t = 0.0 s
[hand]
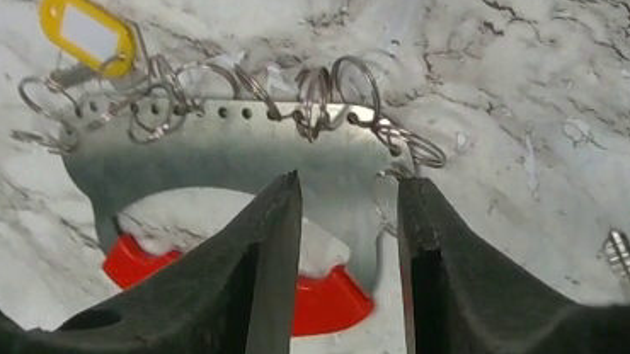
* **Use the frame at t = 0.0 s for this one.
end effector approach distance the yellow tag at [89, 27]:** 4.2 inches
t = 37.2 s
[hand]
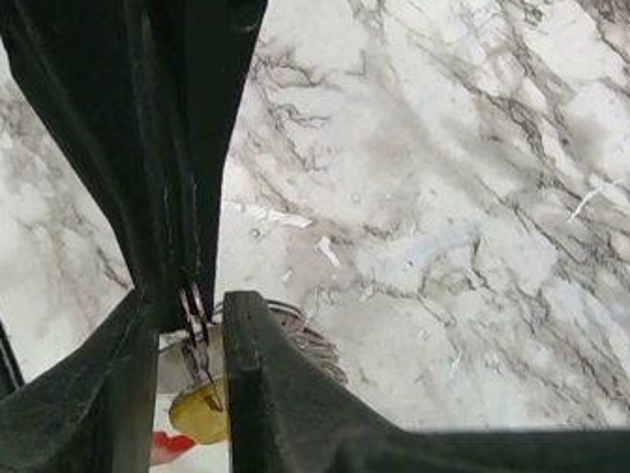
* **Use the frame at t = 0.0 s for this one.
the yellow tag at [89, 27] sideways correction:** Left by 4.1 inches
